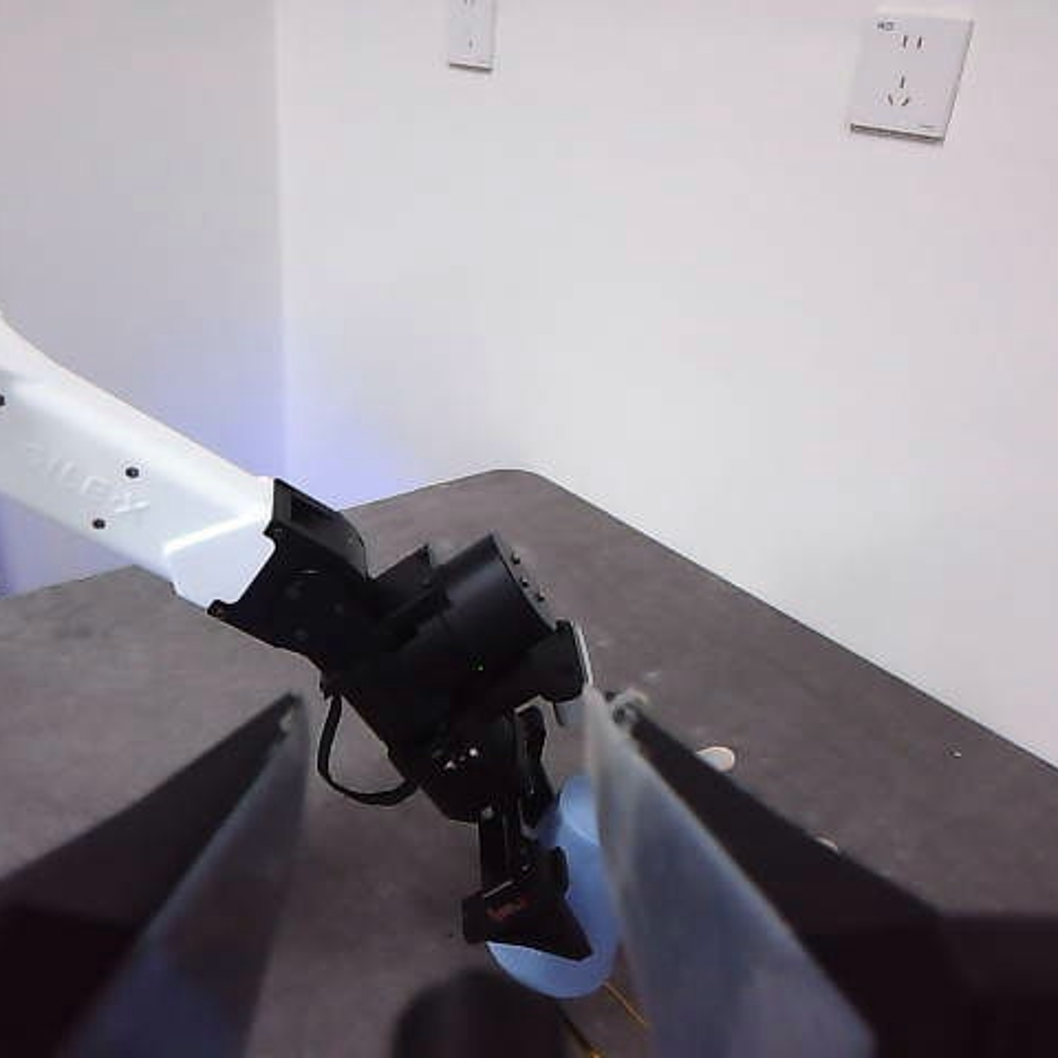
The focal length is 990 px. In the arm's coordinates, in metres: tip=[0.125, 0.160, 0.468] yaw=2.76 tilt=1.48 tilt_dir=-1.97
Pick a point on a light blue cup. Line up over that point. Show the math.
Light blue cup: at (569, 825)
Going straight down, the gripper lands: below the picture
Gap right in the picture ≈ 0.088 m
Gap up in the picture ≈ 0.296 m
Picture right, in the arm's axes = (cos(yaw), sin(yaw)) = (cos(2.76), sin(2.76)) = (-0.928, 0.372)
Picture up, in the arm's axes = (-sin(yaw), cos(yaw)) = (-0.372, -0.928)
Move = gap right * picture right + gap up * picture up = 0.088 * (-0.928, 0.372) + 0.296 * (-0.372, -0.928) = (-0.192, -0.242) m
New position = tip + move = (0.125, 0.160) + (-0.192, -0.242) = (-0.067, -0.082) m
Length of the move = sqrt((-0.192)^2 + (-0.242)^2) = 0.309 m
Already lined up (within 0.02 m)? 0.309 >= 0.02, so no
